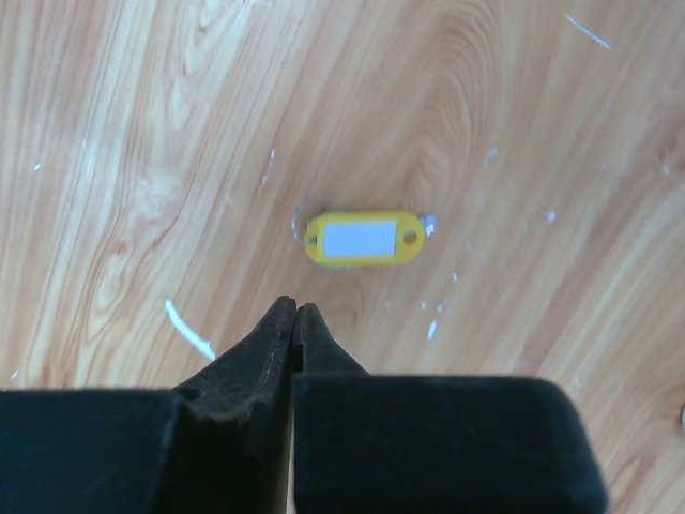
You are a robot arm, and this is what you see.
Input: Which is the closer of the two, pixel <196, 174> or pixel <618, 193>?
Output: pixel <196, 174>
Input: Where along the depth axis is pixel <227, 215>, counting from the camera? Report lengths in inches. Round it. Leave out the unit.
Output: 7
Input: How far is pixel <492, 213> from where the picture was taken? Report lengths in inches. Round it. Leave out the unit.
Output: 8
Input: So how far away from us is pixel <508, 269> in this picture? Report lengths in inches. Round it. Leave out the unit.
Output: 8
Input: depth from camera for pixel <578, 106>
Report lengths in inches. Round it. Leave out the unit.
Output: 7
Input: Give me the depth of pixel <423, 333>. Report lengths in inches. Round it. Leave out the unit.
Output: 8
